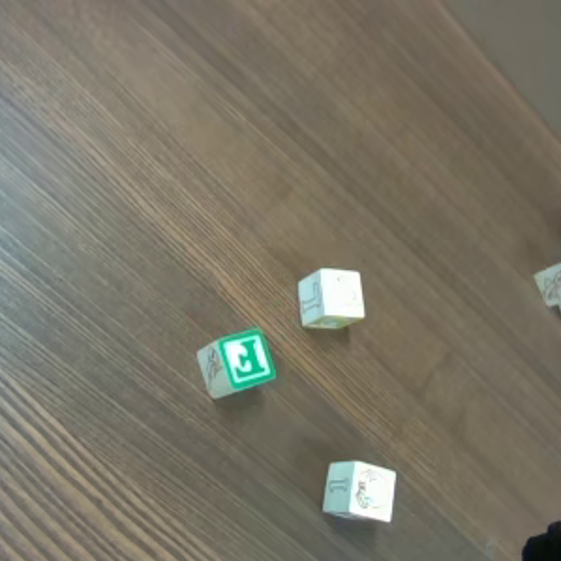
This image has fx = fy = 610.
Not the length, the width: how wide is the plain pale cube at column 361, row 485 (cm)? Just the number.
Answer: 4
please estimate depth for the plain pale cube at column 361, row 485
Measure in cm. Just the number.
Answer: 35
